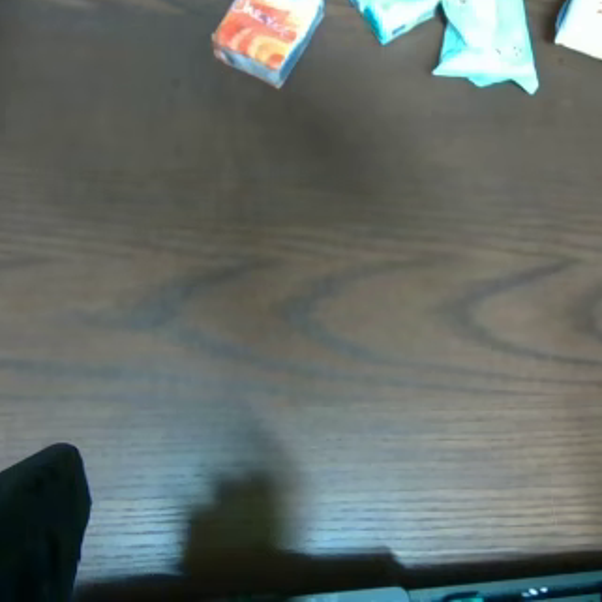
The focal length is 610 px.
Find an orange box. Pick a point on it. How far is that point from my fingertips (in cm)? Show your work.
Where the fingertips would meet: pixel (369, 481), depth ≈ 9.5 cm
Orange box: pixel (272, 17), depth ≈ 41.6 cm
Forward = object depth - fingertip depth = 41.6 - 9.5 = 32.1 cm
Right of the fingertips ≈ -7.0 cm
Down from the fingertips ≈ -20.3 cm
Straight-line distance = √(forward² + right² + down²) = √(32.1² + (-7.0)² + (-20.3)²) = 38.6 cm
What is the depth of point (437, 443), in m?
0.405
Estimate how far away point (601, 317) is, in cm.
44.4
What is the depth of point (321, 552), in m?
0.378
